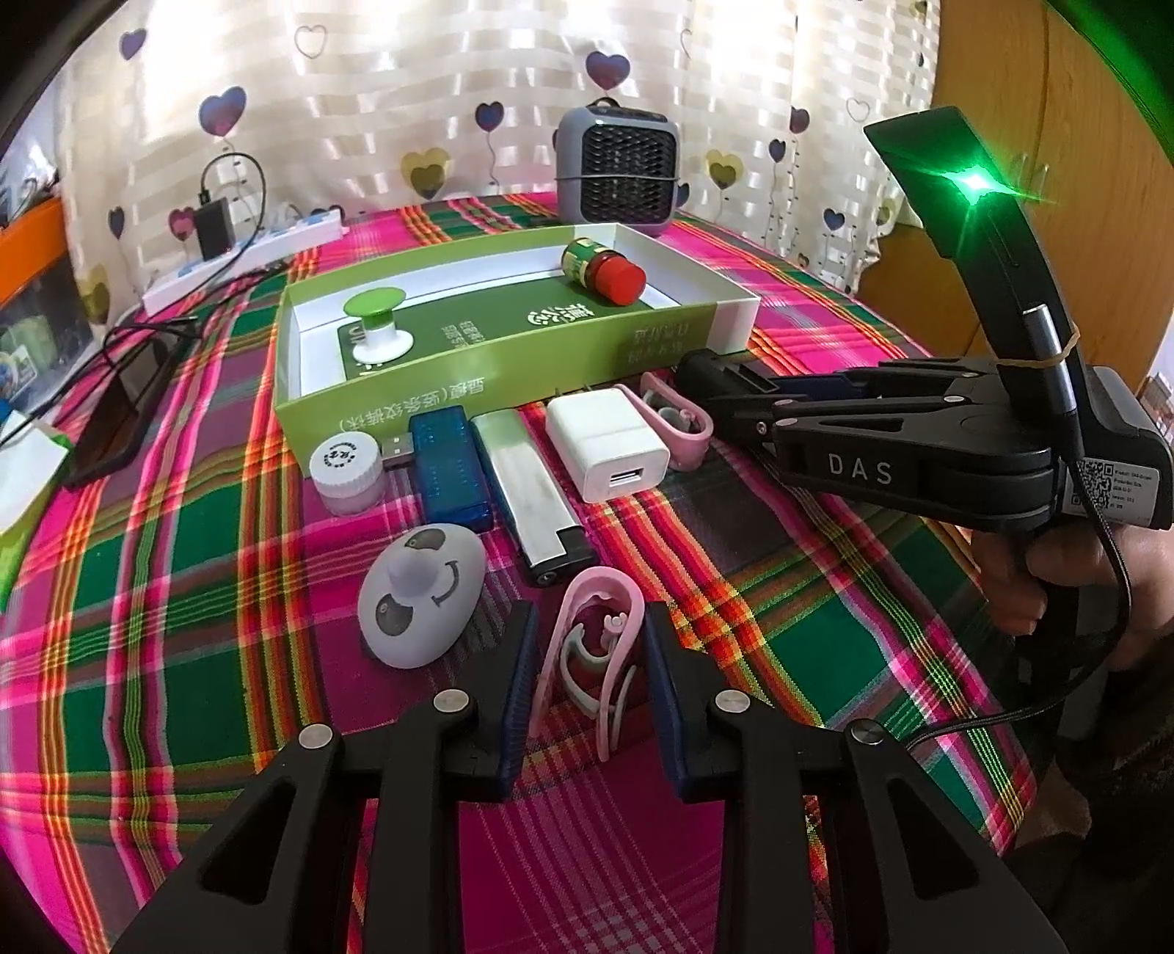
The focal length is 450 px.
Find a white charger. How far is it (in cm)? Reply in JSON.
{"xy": [610, 448], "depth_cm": 14.9}
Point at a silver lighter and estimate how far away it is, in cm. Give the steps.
Pixel: (530, 506)
Edge pixels: (498, 508), (554, 481)
Apparent size = sqrt((554 - 498)^2 + (508 - 481)^2) = 62 px
Actual size: about 2.1 cm
Depth = focal length * actual size / apparent size = 450 * 2.1 / 62 = 15.2 cm
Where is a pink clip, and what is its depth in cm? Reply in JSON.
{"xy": [592, 658], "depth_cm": 10.7}
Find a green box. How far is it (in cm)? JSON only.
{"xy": [469, 390], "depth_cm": 16.8}
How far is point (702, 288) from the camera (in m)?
0.251
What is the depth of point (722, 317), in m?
0.212
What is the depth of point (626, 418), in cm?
16.2
